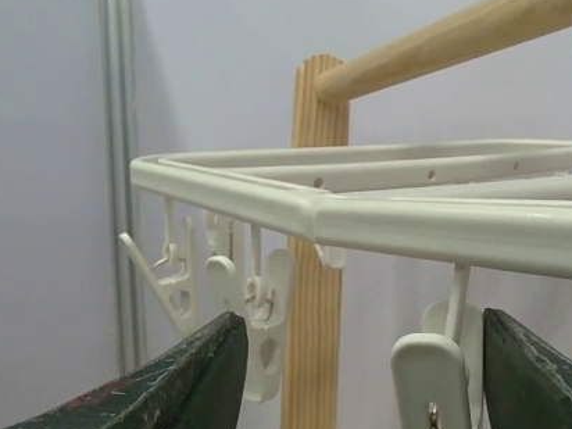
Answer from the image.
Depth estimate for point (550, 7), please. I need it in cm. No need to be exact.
about 27 centimeters

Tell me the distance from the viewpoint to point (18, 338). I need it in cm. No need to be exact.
about 84 centimeters

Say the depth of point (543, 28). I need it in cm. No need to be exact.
about 28 centimeters

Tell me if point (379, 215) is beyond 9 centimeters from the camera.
yes

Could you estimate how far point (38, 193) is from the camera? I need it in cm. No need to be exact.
about 86 centimeters

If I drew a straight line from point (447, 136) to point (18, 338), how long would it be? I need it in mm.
about 619 millimeters

